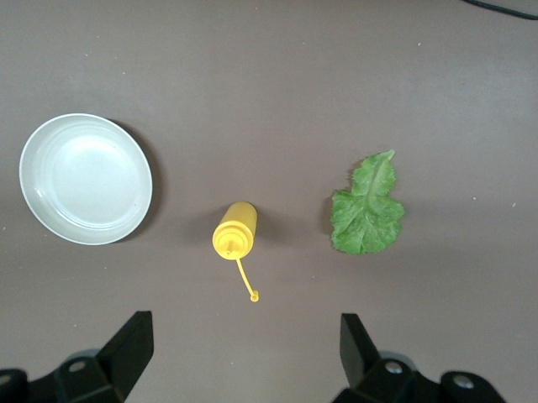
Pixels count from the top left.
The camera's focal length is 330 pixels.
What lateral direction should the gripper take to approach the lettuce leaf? Right
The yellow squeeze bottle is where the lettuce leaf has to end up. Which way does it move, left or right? Left
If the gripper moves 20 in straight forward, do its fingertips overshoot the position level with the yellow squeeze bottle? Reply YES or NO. YES
